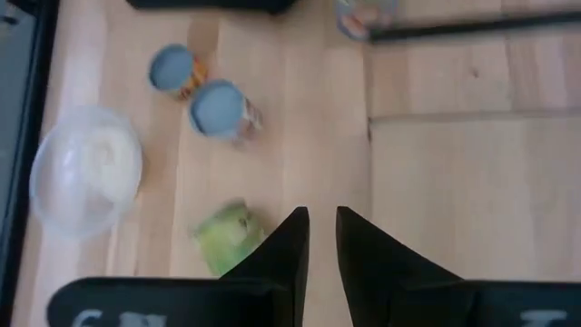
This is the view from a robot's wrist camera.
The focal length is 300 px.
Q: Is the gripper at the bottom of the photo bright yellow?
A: No, it's black.
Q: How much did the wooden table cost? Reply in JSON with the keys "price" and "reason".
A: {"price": null, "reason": "The photo can't show what the table cost."}
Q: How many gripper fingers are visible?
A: Two.
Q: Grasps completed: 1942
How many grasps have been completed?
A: 1942 grasps have been completed.
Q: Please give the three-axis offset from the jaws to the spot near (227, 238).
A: Left by 7.2 cm, down by 10.1 cm, forward by 13.8 cm.
